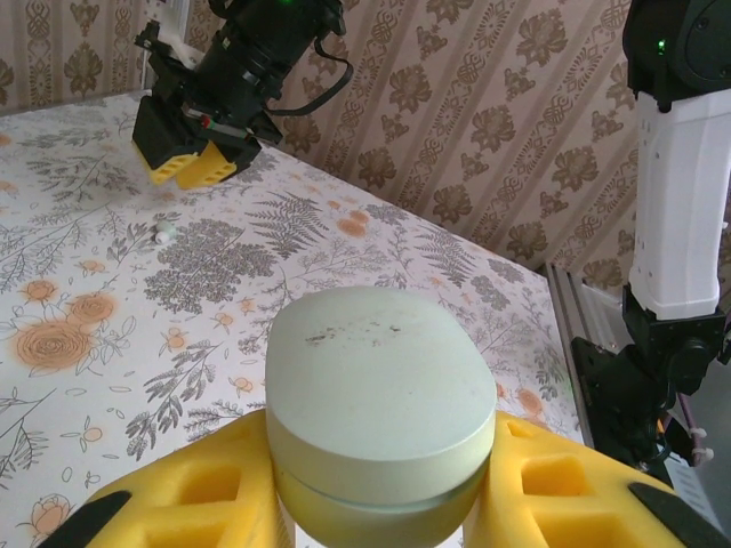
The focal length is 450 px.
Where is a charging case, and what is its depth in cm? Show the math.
Location: (384, 400)
Opposite edges: (266, 417), (493, 417)
Size in the image = 493 - 266 = 227 px
True size: about 3.4 cm
Distance = focal length * true size / size in the image = 450 * 3.4 / 227 = 6.7 cm
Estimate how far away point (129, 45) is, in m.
0.677
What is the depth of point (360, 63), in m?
0.679
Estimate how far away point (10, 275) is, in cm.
33.0
